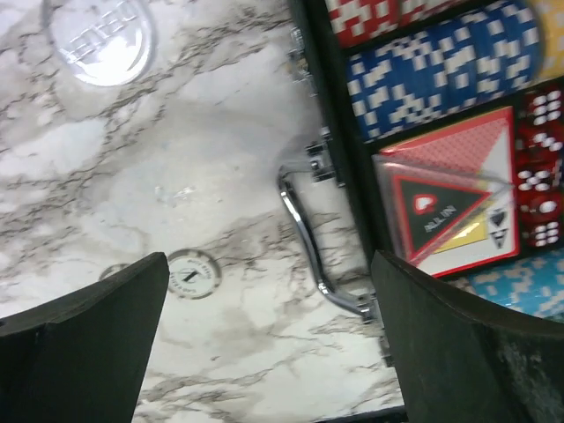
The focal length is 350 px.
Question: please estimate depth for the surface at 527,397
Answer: 0.058 m.

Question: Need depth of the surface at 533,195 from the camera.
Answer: 0.189 m.

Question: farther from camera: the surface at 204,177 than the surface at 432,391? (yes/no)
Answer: Yes.

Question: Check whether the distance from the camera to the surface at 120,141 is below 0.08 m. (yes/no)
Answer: No.

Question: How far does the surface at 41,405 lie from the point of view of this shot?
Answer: 0.071 m.

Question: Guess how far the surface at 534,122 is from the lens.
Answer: 0.168 m.

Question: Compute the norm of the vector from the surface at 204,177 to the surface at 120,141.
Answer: 0.050 m.

